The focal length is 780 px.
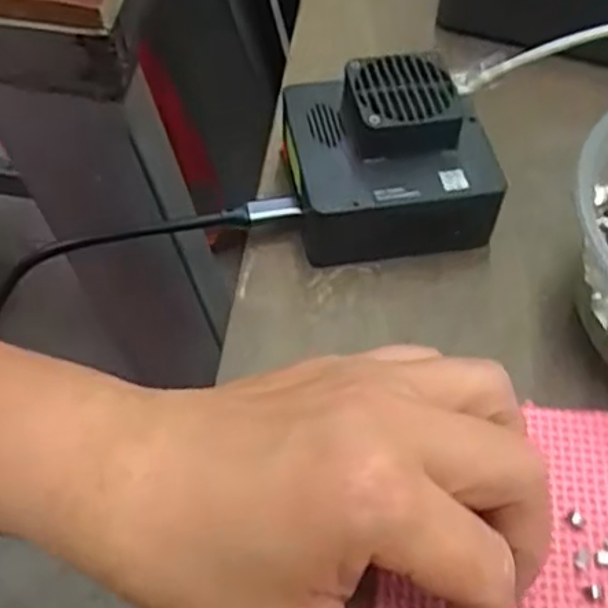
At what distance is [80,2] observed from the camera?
0.47 m

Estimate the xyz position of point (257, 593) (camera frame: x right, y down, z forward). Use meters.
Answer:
(-0.011, 0.068, 0.179)

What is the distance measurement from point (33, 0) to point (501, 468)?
409 mm

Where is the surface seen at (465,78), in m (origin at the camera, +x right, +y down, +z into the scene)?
(0.068, -0.094, 0.332)

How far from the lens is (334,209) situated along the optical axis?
0.961 feet

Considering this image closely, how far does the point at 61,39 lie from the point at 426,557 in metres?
0.41

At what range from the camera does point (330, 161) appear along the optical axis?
0.31 metres

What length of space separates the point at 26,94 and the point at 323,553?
443 millimetres

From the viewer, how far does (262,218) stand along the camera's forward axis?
0.32 meters

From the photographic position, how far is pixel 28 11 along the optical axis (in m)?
0.48

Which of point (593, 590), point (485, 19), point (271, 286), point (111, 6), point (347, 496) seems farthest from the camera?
point (111, 6)

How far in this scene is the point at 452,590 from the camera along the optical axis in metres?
0.18

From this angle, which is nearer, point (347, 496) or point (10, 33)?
point (347, 496)

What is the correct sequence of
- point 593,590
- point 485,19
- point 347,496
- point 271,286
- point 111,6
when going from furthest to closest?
point 111,6
point 485,19
point 271,286
point 593,590
point 347,496

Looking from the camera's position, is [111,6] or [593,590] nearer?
[593,590]

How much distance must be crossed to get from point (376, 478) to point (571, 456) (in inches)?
4.15

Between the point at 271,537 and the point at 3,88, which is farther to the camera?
the point at 3,88

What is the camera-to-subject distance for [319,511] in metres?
0.17

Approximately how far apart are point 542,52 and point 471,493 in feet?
0.68

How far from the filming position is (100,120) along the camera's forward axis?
54.3 cm

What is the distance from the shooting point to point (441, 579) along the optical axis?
0.18 meters

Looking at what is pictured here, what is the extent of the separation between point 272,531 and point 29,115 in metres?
0.45

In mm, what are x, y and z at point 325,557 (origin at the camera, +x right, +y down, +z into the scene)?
(5, 58, 175)
